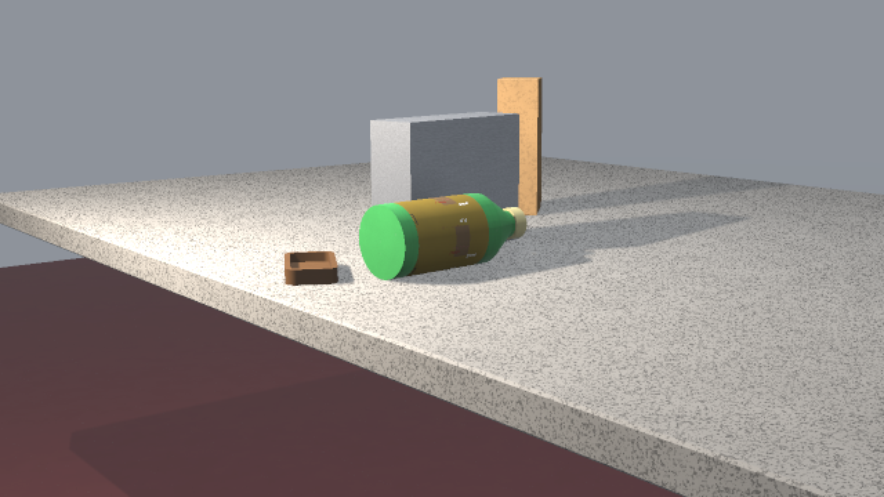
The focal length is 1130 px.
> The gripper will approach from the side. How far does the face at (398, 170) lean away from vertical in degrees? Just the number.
0
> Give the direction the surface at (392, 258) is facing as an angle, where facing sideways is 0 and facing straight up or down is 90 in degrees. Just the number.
0
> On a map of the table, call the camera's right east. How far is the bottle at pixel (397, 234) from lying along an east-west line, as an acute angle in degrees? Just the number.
40
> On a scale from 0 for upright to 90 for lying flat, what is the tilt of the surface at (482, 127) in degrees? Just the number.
0
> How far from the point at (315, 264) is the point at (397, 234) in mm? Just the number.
107
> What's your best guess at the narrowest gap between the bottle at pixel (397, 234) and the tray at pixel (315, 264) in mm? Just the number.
23
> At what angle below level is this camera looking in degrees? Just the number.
10
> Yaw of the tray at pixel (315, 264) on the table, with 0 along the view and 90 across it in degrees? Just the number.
8
